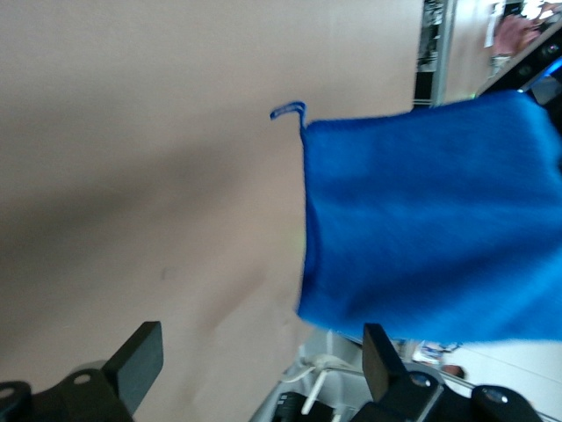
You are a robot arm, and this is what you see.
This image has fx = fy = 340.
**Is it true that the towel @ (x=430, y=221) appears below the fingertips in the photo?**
No.

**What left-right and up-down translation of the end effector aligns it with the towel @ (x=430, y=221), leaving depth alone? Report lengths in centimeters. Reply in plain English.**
Adjust 9.4 cm right and 5.6 cm up.

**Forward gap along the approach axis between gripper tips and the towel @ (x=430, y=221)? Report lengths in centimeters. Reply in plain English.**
Approximately 3.3 cm.

